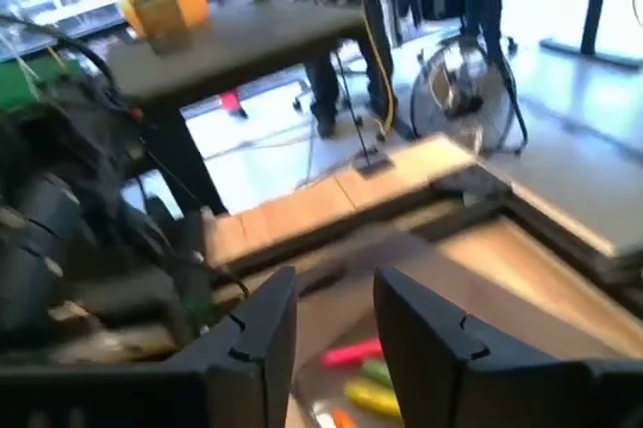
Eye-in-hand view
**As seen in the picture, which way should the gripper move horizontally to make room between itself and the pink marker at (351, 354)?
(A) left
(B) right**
(A) left

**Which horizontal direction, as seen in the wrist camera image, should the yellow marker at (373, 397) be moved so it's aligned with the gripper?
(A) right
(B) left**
(B) left

